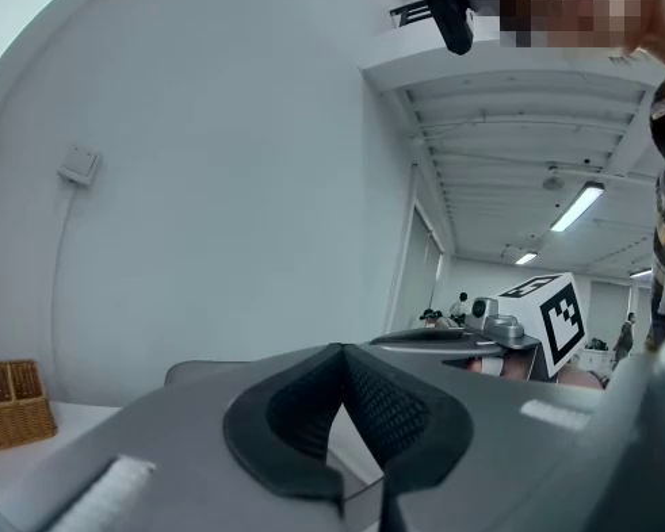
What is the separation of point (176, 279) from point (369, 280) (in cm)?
112.2

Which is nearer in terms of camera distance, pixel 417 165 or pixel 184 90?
pixel 184 90

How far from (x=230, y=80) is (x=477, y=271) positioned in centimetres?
538.9

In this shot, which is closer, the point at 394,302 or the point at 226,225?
the point at 226,225

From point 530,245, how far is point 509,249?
43.5 cm

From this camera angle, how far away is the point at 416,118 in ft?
4.667

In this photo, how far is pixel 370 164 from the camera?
1168mm

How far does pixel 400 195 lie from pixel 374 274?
756 mm

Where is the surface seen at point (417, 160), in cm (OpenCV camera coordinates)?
(85.1, -104.8, 178.2)

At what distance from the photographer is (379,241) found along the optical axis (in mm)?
1431

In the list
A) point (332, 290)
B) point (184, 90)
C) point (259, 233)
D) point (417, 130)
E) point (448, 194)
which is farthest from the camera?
point (448, 194)

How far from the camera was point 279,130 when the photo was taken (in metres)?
0.640

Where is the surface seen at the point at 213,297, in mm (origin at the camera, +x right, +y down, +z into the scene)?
(-362, 99, 576)

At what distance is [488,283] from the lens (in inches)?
158.07

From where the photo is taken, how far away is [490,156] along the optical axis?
1.537 meters

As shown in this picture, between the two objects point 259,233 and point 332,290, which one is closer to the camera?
point 259,233

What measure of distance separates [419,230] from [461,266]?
8.574ft

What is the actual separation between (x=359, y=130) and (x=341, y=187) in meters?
0.397

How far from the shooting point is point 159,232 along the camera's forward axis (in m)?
0.427

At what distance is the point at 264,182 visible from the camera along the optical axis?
64.6 cm

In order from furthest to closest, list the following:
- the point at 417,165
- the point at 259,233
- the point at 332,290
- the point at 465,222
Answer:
the point at 465,222 → the point at 417,165 → the point at 332,290 → the point at 259,233

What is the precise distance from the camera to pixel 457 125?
1314mm

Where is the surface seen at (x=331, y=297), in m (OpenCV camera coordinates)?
(-0.007, 0.163, 1.059)
